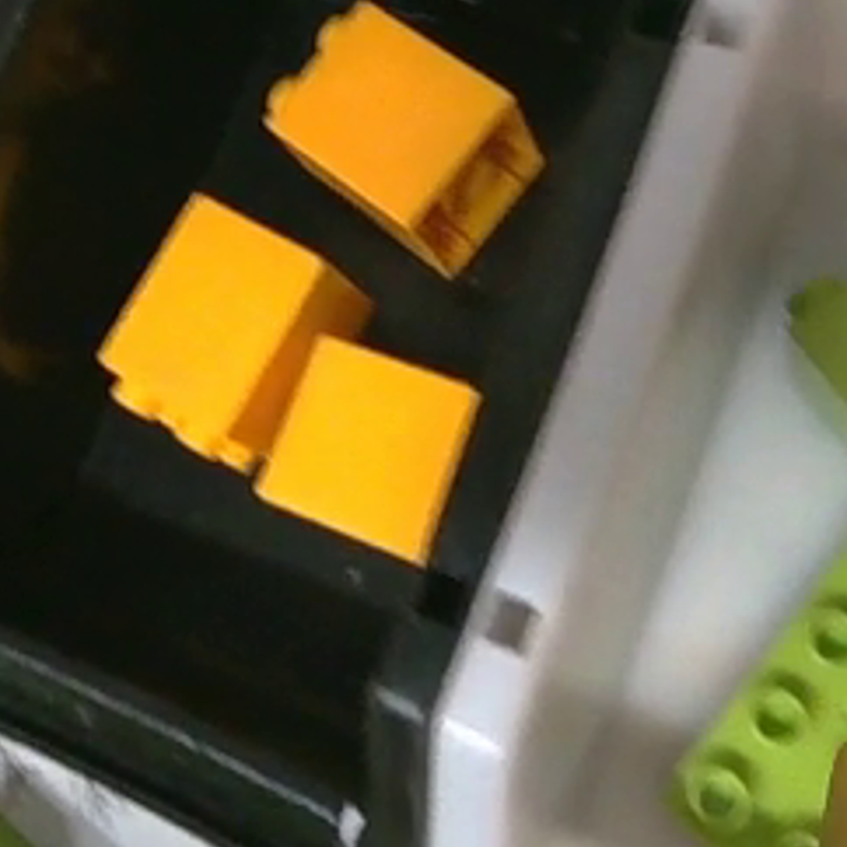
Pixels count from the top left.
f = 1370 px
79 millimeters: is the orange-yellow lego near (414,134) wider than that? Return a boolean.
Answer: False
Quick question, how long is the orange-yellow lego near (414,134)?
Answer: 49 millimeters.
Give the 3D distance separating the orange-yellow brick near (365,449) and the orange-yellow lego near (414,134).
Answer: 60 millimeters.
